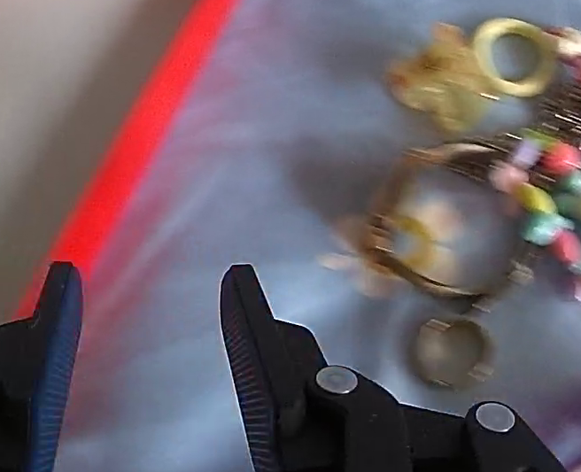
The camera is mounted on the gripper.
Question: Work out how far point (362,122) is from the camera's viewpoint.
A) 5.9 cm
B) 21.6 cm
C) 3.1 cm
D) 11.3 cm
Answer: B) 21.6 cm

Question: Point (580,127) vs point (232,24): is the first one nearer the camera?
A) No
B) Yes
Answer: B) Yes

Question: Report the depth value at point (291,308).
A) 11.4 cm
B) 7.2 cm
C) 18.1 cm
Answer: C) 18.1 cm

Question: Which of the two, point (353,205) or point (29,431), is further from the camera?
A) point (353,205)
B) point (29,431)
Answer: A) point (353,205)

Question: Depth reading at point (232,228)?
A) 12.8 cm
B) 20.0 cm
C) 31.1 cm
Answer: B) 20.0 cm

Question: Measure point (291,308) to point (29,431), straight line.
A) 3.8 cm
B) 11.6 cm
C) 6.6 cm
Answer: B) 11.6 cm

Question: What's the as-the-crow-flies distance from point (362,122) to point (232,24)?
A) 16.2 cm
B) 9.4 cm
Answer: B) 9.4 cm

